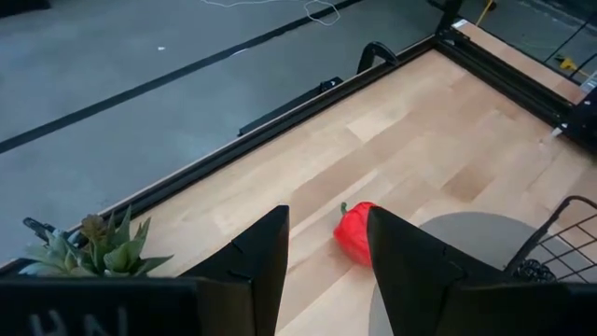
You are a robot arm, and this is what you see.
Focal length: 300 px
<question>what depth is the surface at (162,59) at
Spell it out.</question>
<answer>One hundred ninety-two centimetres.</answer>
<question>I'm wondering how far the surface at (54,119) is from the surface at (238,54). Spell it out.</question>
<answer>One hundred eleven centimetres.</answer>
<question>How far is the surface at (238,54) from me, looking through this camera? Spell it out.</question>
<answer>Two hundred one centimetres.</answer>
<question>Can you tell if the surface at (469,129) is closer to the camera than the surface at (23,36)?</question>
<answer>Yes.</answer>
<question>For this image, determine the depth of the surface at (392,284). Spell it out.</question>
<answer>Eight centimetres.</answer>
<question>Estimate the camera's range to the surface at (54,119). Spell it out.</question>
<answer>One hundred fifty-nine centimetres.</answer>
